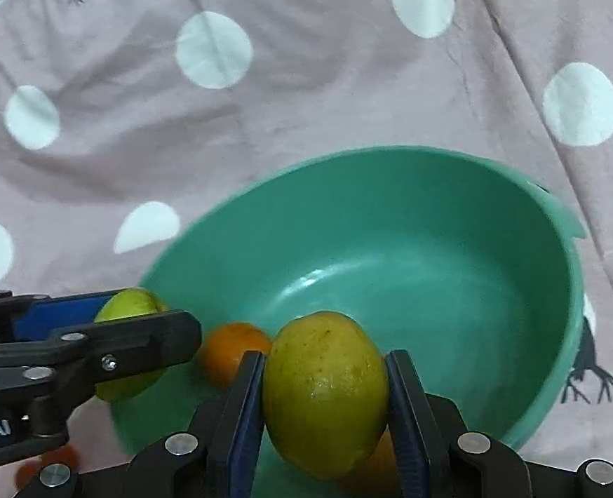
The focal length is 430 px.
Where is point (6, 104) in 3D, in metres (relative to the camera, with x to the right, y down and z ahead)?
(-0.311, -0.149, 0.350)

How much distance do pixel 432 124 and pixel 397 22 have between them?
0.102 meters

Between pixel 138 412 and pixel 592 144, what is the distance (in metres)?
0.330

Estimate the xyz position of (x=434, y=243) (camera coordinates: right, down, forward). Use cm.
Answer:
(7.5, -0.4, 24.6)

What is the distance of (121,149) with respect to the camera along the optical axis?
1.222ft

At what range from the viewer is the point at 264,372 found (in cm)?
10.9

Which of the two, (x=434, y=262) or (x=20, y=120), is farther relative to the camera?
(x=20, y=120)

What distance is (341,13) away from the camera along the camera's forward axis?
13.31 inches

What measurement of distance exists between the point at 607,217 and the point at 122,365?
29.5 centimetres

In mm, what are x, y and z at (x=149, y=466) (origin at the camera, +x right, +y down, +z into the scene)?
(-30, 40, 70)

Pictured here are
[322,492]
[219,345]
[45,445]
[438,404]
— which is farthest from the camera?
[219,345]

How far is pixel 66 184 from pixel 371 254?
320mm

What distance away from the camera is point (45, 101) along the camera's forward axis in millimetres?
349

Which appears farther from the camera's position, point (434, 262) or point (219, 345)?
point (434, 262)

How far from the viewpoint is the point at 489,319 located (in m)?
0.211

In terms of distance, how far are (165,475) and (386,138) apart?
1.120ft

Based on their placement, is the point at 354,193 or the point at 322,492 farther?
the point at 354,193

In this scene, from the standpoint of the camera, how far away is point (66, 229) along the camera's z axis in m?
0.397

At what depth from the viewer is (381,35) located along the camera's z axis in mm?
350

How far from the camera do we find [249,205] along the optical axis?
254 mm

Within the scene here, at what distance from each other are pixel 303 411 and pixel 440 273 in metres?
0.171

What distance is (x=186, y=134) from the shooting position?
14.67 inches

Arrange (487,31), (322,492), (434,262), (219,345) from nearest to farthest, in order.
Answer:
(322,492), (219,345), (434,262), (487,31)
